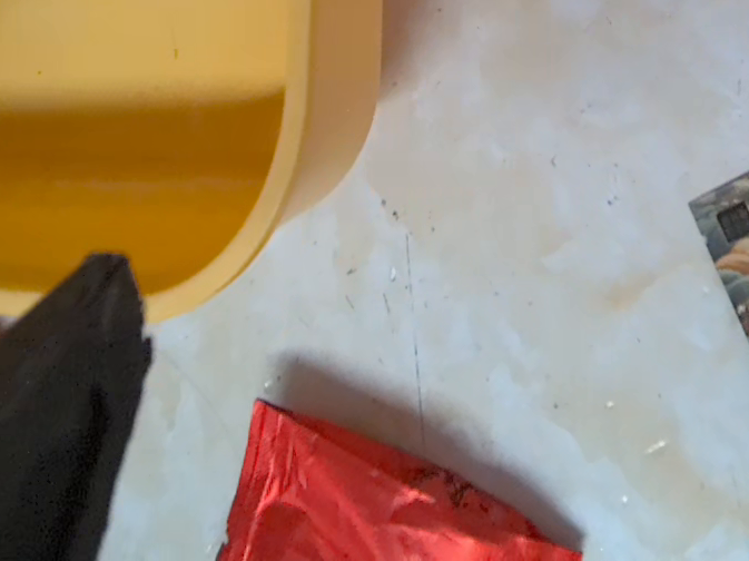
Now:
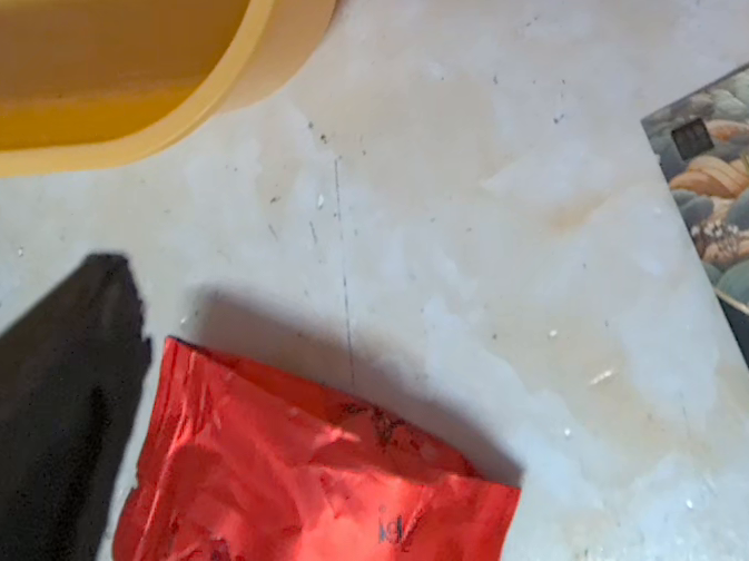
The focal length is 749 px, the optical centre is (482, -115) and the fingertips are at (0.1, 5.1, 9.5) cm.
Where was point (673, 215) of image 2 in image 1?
[720, 294]
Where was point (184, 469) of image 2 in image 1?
[272, 525]
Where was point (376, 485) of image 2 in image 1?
[450, 545]
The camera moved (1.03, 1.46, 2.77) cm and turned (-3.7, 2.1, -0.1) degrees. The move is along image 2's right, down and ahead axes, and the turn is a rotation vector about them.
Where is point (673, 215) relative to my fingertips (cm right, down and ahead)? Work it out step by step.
Same point in image 1: (720, 294)
Lens distortion: small, but non-square pixels can throw off triangulation
Depth ≈ 21.0 cm
Right of the camera ≈ 5.4 cm
Down from the camera ≈ 8.6 cm
Offset = (right, down, depth) − fingertips = (5.4, 8.6, 21.0) − (0.1, 5.1, 9.5) = (5.3, 3.5, 11.5) cm
Is that point where the fingertips would close? no
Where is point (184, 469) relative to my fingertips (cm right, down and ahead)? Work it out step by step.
Same point in image 1: (272, 525)
Lens distortion: small
With the camera's turn undone = (272, 525) rotated by (3.7, -2.1, 0.1) degrees = (253, 451)
Shift in x = 253 − 184 = 69 px
Pixels from centre = 253 − 482 = -229 px
Depth = (focal length × move right − pixels from centre × move ahead) ÷ shift = (749 × 1.03 − (-229) × 2.77) ÷ 69 = (771.47 − (-634.33)) ÷ 69 = 1405.8 ÷ 69 = 20.4 cm
Right of the camera ≈ -8.1 cm
Down from the camera ≈ 14.9 cm
Offset = (right, down, depth) − fingertips = (-8.1, 14.9, 20.4) − (0.1, 5.1, 9.5) = (-8.2, 9.8, 10.9) cm
Is that point where the fingertips would close? no
